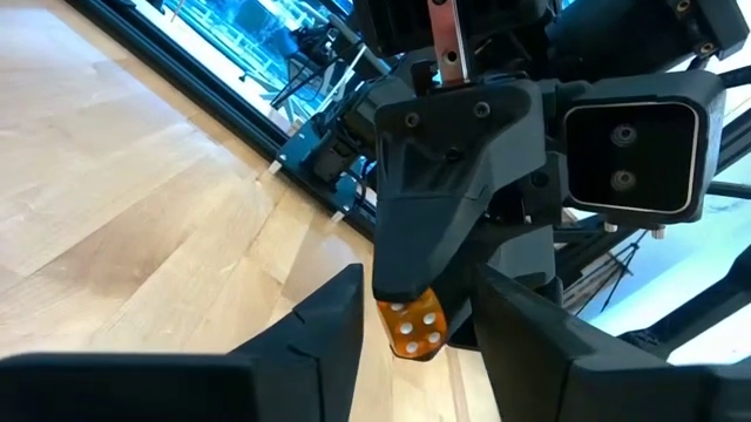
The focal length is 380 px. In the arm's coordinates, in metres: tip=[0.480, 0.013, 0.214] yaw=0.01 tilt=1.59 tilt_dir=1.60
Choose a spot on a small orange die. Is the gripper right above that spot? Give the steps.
Small orange die: pixel (411, 326)
Spot straight below the gripper: (413, 281)
Offset right in the image ~ 0.005 m
Offset up in the image ~ -0.010 m
Image right, in the arm's axes = (cos(yaw), sin(yaw)) = (cos(0.01), sin(0.01)) = (1.000, 0.010)
Image up, in the arm's axes = (-sin(yaw), cos(yaw)) = (-0.010, 1.000)
Move = offset right * image right + offset up * image up = 0.005 * (1.000, 0.010) + (-0.010) * (-0.010, 1.000) = (0.005, -0.010) m
New position = tip + move = (0.480, 0.013) + (0.005, -0.010) = (0.485, 0.003) m
Length of the move = sqrt(0.005**2 + (-0.010)**2) = 0.011 m
Lined up (within 0.02 m)? 0.011 < 0.02, so yes
